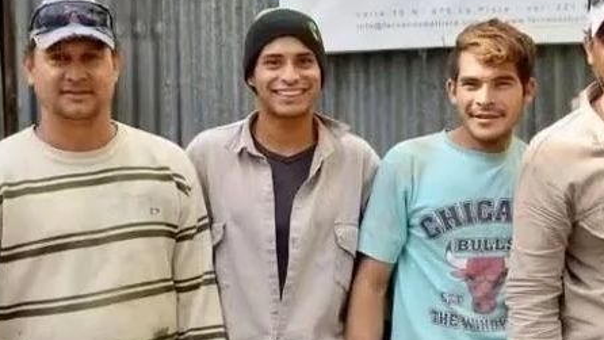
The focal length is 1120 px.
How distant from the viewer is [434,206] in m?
3.11

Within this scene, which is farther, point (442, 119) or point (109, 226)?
point (442, 119)

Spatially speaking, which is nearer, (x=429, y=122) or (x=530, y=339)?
(x=530, y=339)

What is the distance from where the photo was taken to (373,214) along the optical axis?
320cm

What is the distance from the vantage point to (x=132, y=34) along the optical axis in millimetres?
4726

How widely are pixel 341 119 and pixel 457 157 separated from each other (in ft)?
4.99

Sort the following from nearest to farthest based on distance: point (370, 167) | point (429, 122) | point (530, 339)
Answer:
1. point (530, 339)
2. point (370, 167)
3. point (429, 122)

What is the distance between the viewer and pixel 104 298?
9.54ft

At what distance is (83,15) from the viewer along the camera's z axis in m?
3.04

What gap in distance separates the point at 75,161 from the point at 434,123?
6.55 feet

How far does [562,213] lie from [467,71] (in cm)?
53

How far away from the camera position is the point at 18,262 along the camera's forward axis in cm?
291

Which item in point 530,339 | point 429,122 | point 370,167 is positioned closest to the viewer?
point 530,339

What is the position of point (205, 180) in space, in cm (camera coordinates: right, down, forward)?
(-27, 3, 327)

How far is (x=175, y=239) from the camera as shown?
306 centimetres

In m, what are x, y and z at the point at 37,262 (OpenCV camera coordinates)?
(-0.66, 0.23, 2.91)

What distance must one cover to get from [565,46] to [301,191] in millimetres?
1791

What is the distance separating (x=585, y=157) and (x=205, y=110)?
2.17 m

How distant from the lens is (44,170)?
295cm

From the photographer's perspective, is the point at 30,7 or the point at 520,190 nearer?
the point at 520,190

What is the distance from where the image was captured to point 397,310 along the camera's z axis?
3.20m

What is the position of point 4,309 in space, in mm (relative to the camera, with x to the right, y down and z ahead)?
(-745, 355, 2934)

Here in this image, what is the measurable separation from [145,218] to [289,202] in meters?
0.42
